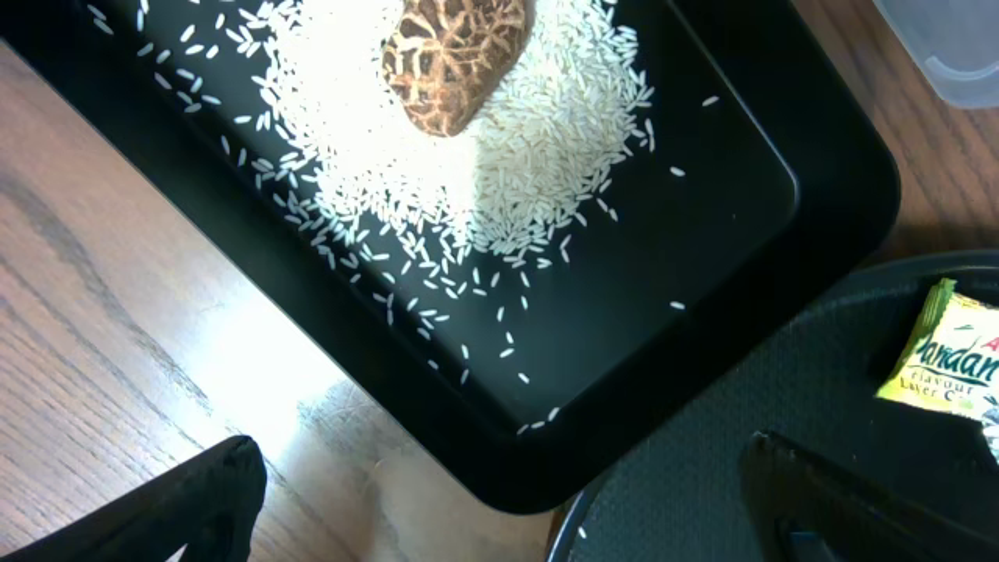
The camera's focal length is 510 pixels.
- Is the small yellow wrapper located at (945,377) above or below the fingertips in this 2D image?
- Above.
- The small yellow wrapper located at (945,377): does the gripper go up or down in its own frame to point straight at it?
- Down.
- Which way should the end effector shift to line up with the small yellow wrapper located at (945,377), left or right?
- Right.
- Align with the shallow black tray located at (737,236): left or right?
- Right.
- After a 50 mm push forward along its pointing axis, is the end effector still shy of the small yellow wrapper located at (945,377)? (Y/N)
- Y.
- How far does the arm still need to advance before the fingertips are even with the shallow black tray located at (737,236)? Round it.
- ~13 cm.
